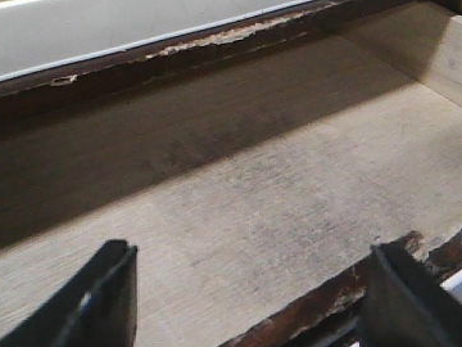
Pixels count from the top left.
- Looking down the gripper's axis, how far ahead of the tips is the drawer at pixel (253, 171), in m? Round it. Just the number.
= 0.21
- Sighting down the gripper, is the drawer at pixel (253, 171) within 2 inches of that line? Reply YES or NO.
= NO
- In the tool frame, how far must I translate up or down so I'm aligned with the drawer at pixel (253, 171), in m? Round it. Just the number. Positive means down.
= 0.08
